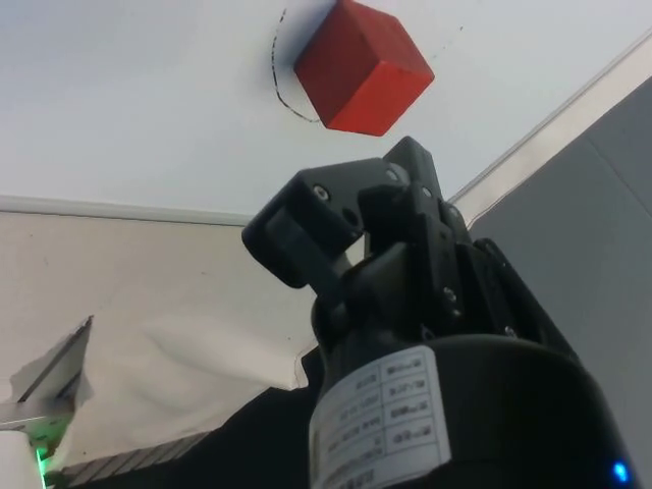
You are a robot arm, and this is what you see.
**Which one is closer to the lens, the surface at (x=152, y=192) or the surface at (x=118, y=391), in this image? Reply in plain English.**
Measured from the camera, the closer of the surface at (x=152, y=192) and the surface at (x=118, y=391) is the surface at (x=152, y=192).

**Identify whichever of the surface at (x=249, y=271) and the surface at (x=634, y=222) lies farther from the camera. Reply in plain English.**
Between the surface at (x=249, y=271) and the surface at (x=634, y=222), the object deeper in the scene is the surface at (x=634, y=222).

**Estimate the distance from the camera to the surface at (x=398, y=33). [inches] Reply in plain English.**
The depth at the surface at (x=398, y=33) is 14.5 inches.

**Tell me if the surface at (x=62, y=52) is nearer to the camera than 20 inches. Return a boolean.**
true

